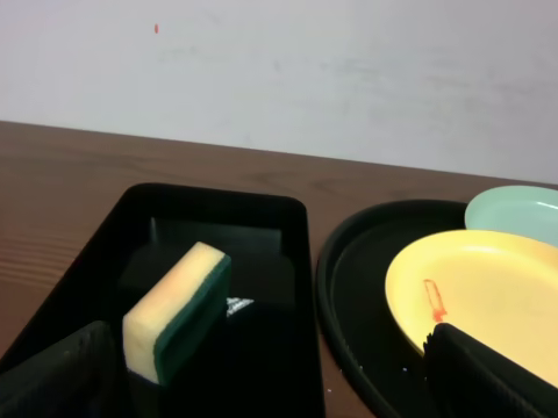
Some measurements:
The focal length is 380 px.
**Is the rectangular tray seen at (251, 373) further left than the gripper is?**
Yes.

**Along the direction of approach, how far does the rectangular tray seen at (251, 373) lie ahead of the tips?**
12.1cm.

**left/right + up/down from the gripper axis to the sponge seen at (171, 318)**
6.3cm to the left and 9.5cm down.

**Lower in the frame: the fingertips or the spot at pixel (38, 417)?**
The spot at pixel (38, 417).

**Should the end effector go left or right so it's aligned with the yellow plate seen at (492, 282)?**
Right.

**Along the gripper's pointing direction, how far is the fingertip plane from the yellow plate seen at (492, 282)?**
21.4cm.

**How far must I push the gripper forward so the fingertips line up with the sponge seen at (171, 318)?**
11.3cm.

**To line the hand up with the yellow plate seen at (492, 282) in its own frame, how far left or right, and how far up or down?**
20.6cm to the right and 14.2cm down.

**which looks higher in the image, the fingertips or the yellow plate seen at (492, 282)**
The yellow plate seen at (492, 282).

